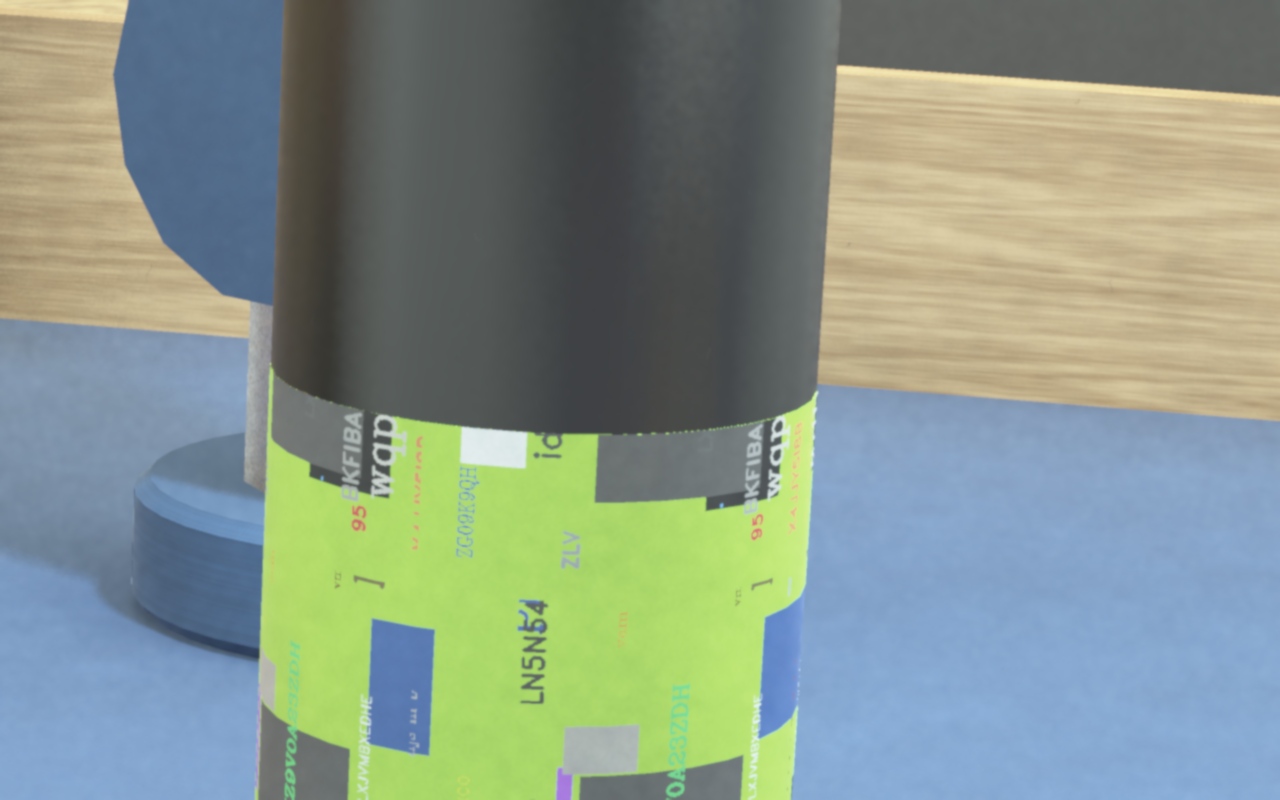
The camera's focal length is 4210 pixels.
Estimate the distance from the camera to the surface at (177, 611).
Depth: 42.6 inches.

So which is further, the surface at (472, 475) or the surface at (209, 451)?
The surface at (209, 451) sits farther back.

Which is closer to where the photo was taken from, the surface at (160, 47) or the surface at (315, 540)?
the surface at (315, 540)

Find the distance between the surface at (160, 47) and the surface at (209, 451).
roughly 4.9 inches

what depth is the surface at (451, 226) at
Roughly 24.9 inches.

